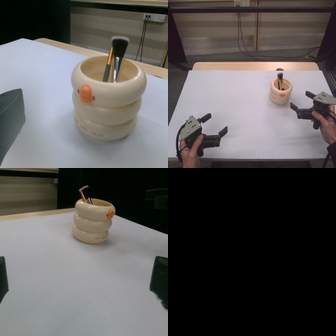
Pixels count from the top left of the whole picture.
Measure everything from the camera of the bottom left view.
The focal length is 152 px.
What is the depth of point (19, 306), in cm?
21.2
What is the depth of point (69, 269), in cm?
29.8
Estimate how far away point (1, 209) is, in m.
1.548
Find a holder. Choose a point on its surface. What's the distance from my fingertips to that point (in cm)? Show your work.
Where the fingertips would meet: at (75, 262), depth ≈ 11.4 cm
Holder: at (94, 220), depth ≈ 36.6 cm
Forward = object depth − fingertip depth = 36.6 − 11.4 = 25.2 cm
Right of the fingertips ≈ 6.5 cm
Down from the fingertips ≈ -8.3 cm
Total distance = √(forward² + right² + down²) = √(25.2² + 6.5² + (-8.3)²) = 27.3 cm
